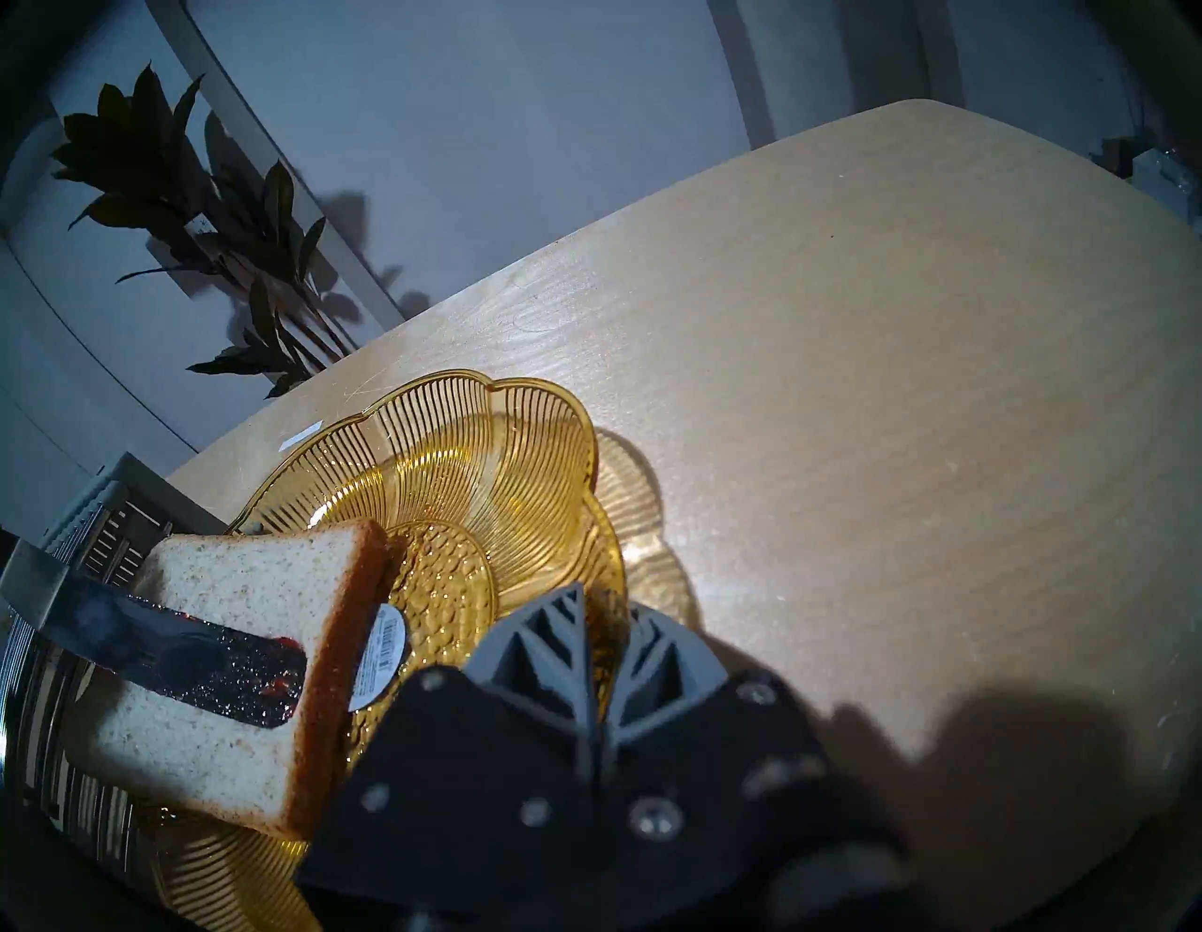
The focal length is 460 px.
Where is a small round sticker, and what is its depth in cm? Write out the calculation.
Position in the image: (386, 642)
Opposite edges: (365, 705), (398, 609)
Span in the image = √((398 - 365)² + (705 - 609)²) = 102 px
Physical span ≈ 3.2 cm
Depth = focal length · physical span / span in the image = 460 · 3.2 / 102 = 14.4 cm
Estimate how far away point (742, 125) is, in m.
1.196
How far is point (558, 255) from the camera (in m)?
0.318
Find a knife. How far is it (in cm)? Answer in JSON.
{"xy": [235, 674], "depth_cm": 12.5}
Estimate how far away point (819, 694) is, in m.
0.096
